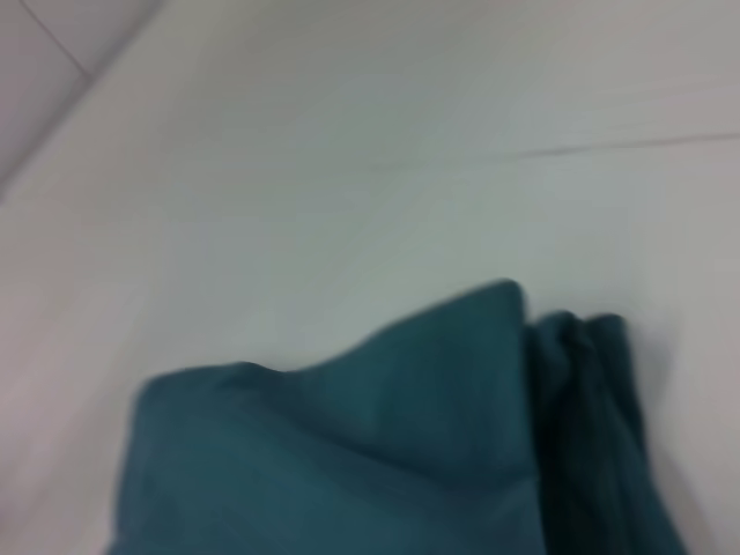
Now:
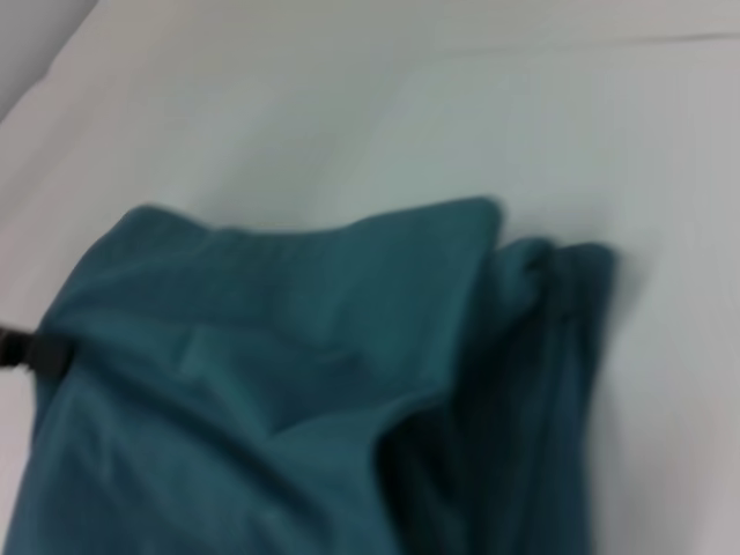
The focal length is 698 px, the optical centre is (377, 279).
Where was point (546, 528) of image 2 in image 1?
out of view
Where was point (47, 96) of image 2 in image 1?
out of view
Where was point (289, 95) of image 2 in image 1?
[214, 207]
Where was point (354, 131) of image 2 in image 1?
[270, 236]
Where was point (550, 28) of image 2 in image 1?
[434, 144]
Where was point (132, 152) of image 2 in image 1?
[69, 264]
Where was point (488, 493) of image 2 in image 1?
out of view
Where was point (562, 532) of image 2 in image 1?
out of view
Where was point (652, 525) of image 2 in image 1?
out of view
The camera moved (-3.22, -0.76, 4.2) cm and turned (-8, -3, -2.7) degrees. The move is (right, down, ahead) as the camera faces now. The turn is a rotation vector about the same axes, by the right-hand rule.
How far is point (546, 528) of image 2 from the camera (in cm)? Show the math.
Same point in image 1: out of view, so can't triangulate
Estimated depth ≈ 26.3 cm
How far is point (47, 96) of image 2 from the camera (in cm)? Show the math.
Same point in image 1: out of view, so can't triangulate
Estimated depth ≈ 74.8 cm
